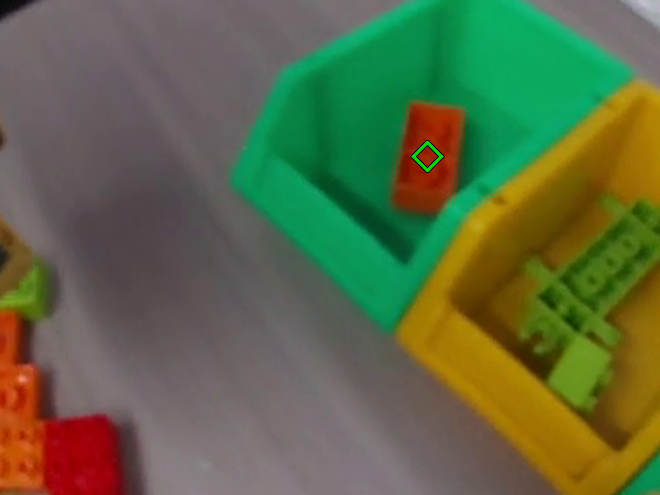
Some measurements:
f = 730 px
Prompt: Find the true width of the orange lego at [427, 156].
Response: ~34mm.

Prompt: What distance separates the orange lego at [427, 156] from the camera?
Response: ~395mm.

